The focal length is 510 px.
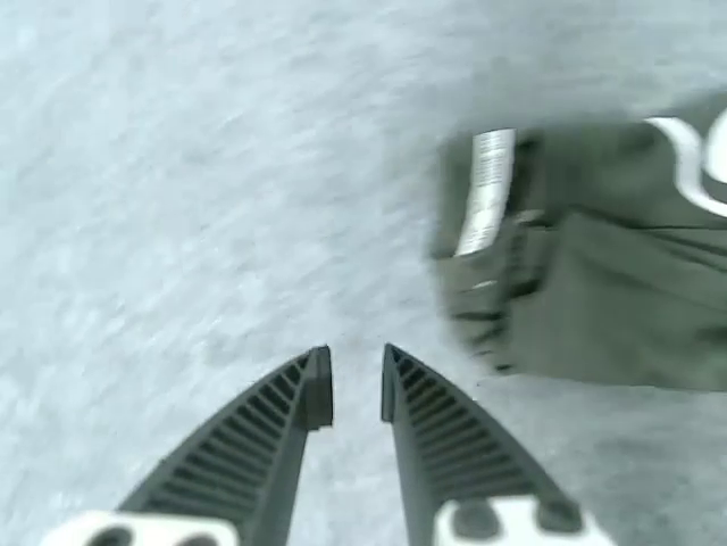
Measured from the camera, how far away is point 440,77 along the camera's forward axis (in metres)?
0.252

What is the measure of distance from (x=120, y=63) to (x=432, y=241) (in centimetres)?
18.7

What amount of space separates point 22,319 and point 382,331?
0.642 feet

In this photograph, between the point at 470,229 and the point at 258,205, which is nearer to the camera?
the point at 470,229

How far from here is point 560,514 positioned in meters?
0.076

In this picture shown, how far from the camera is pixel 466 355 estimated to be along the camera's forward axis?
253 millimetres

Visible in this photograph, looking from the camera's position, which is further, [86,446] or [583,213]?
[86,446]

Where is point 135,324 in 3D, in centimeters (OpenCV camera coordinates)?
(-11.9, 2.7, 27.2)

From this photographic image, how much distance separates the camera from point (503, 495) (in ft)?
0.266

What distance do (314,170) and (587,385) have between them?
6.71 inches

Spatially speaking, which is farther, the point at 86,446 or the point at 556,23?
the point at 86,446

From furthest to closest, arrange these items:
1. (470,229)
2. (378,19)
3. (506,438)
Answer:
1. (378,19)
2. (470,229)
3. (506,438)

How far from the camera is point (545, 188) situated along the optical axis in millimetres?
235

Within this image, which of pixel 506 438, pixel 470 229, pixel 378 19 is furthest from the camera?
pixel 378 19

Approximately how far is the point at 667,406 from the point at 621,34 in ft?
0.582

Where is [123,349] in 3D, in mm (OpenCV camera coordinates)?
(-126, 40, 272)

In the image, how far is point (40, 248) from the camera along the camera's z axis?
0.909 feet

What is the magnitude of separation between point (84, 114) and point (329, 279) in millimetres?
157

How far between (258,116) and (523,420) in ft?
0.660

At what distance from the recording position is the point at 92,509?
277mm

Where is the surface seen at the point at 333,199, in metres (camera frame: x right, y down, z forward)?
(-0.014, -0.038, 0.258)

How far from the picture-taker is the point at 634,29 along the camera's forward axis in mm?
242

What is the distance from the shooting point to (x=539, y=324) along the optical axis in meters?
0.240
